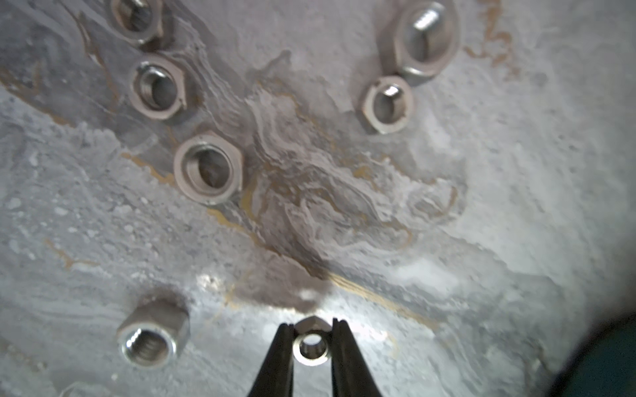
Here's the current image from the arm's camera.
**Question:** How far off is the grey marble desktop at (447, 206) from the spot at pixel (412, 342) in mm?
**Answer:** 71

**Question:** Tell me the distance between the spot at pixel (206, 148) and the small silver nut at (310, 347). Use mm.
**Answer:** 86

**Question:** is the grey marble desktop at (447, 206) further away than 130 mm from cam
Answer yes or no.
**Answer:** no

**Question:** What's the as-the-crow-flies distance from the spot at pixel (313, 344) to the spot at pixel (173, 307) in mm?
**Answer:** 64

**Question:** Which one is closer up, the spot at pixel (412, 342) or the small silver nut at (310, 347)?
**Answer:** small silver nut at (310, 347)

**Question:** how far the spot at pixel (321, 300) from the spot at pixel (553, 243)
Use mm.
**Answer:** 122

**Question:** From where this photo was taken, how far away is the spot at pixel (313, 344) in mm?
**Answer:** 96

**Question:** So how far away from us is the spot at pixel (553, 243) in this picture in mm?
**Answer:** 114

